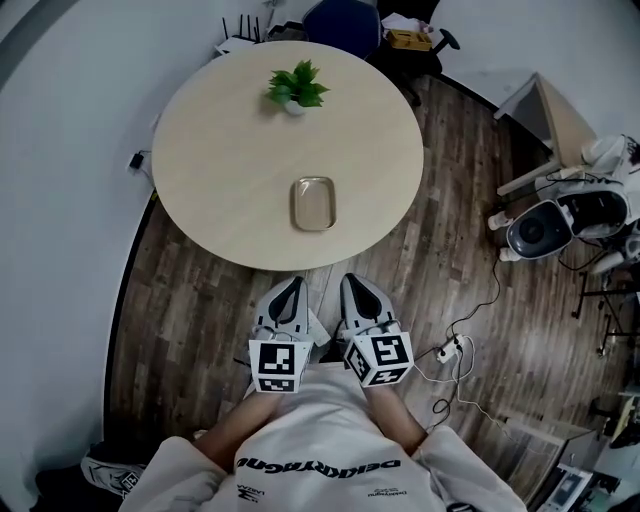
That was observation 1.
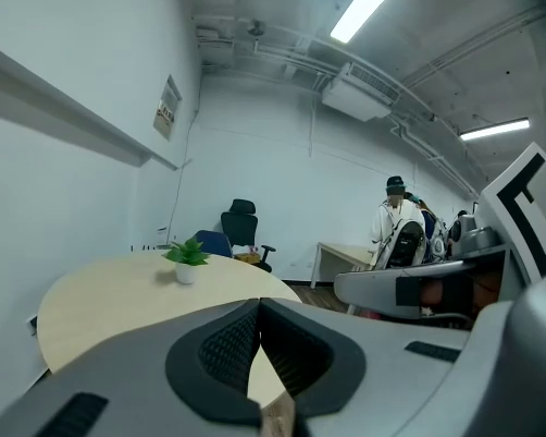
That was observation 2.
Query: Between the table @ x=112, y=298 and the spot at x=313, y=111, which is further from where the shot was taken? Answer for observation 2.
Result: the spot at x=313, y=111
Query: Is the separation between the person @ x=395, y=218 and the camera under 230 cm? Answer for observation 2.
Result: yes
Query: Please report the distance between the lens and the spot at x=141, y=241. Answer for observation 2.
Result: approximately 129 cm
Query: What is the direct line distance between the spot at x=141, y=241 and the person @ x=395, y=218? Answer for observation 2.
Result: approximately 225 cm
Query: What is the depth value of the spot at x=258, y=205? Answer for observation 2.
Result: approximately 215 cm
